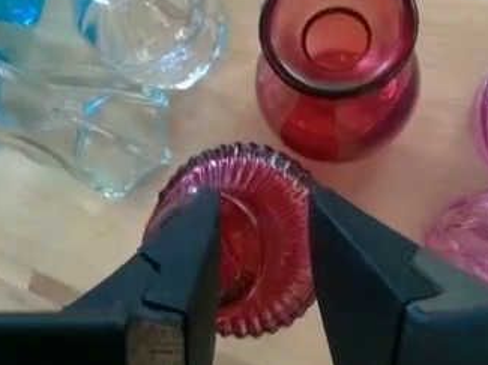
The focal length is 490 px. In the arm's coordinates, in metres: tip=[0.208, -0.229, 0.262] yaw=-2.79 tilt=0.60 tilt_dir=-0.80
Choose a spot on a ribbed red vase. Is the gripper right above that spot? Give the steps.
Ribbed red vase: pixel (239, 238)
Going straight down, the gripper lands at: (265, 208)
Gap right in the picture ≈ -0.005 m
Gap up in the picture ≈ -0.007 m
Picture right, in the arm's axes = (cos(yaw), sin(yaw)) = (cos(-2.79), sin(-2.79)) = (-0.939, -0.344)
Picture up, in the arm's axes = (-sin(yaw), cos(yaw)) = (0.344, -0.939)
Move = gap right * picture right + gap up * picture up = -0.005 * (-0.939, -0.344) + (-0.007) * (0.344, -0.939) = (0.002, 0.008) m
New position = tip + move = (0.208, -0.229) + (0.002, 0.008) = (0.210, -0.221) m
Distance to move = sqrt(0.002^2 + 0.008^2) = 0.008 m
Lined up (within 0.02 m)? 0.008 < 0.02, so yes
